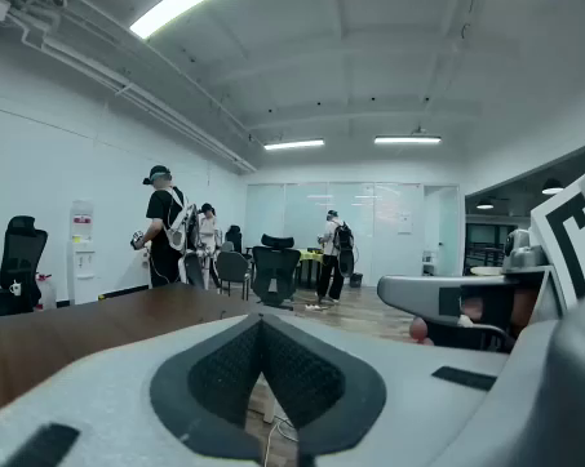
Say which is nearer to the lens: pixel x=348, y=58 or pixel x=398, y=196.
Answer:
Pixel x=348, y=58.
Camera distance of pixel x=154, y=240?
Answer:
~1.43 m.
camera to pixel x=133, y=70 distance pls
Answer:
~1.58 m.
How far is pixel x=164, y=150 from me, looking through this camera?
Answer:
~2.64 m.
